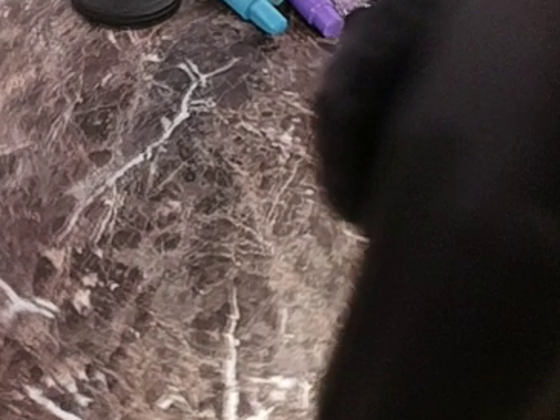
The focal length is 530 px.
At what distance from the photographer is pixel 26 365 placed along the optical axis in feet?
0.921

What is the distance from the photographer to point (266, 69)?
456 millimetres

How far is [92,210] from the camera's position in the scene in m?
0.345

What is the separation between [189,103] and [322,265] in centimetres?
16.9

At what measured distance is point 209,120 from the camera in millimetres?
411

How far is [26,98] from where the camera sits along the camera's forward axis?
0.381m

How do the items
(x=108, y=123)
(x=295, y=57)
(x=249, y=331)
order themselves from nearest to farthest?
(x=249, y=331) < (x=108, y=123) < (x=295, y=57)

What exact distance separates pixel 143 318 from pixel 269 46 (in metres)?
0.281

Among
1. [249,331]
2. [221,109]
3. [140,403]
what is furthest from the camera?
[221,109]

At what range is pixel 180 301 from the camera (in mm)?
328

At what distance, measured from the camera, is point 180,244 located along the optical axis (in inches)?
13.72

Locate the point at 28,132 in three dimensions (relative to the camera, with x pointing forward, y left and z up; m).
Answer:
(0.366, 0.190, 0.058)

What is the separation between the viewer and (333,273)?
364mm

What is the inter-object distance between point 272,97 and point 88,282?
21.9cm

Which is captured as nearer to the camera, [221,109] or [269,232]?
[269,232]

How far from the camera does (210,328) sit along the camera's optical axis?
322 millimetres

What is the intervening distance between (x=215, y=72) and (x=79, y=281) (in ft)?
0.710

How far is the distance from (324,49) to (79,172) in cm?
26.3

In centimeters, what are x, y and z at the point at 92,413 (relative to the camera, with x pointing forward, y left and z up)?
(27.7, 10.9, -11.7)

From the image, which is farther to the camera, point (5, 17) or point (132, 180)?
point (5, 17)

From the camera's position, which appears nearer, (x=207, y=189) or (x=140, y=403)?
(x=140, y=403)

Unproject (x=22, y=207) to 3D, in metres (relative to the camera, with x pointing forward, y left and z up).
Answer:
(0.333, 0.177, 0.002)

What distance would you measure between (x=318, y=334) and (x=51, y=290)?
0.174 m
